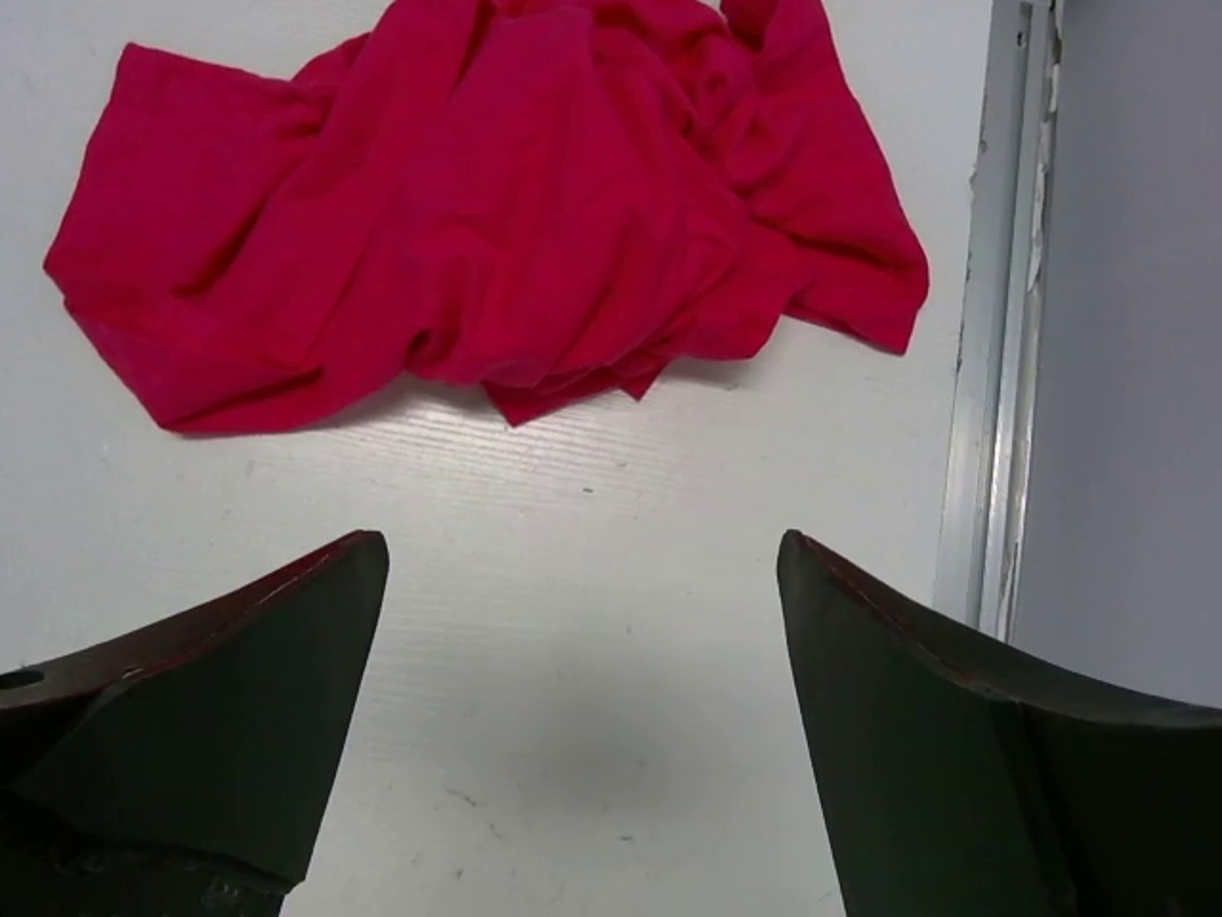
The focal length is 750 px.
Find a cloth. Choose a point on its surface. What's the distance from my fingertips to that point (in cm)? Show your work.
Where the fingertips would meet: pixel (579, 553), depth: about 14.9 cm
Cloth: pixel (537, 201), depth: about 30.8 cm
Forward = object depth - fingertip depth = 30.8 - 14.9 = 15.9 cm
Right of the fingertips: about -2.4 cm
Down from the fingertips: about -12.7 cm
Distance = sqrt(forward^2 + right^2 + down^2) = sqrt(15.9^2 + (-2.4)^2 + (-12.7)^2) = 20.5 cm
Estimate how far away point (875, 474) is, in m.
0.40
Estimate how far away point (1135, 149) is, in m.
0.40
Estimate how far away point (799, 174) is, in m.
0.37
